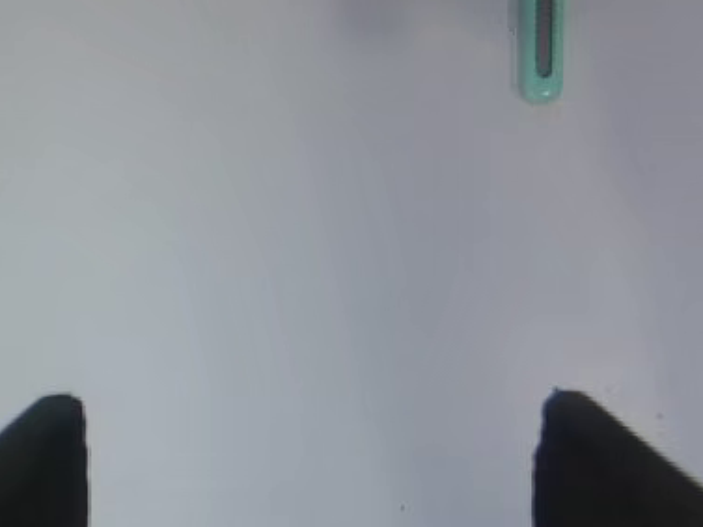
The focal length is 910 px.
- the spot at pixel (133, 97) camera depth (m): 0.33
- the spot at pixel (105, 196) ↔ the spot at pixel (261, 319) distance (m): 0.07
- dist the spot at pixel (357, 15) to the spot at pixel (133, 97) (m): 0.09
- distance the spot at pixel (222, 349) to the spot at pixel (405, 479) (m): 0.09
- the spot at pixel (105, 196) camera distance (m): 0.33
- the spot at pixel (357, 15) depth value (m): 0.34
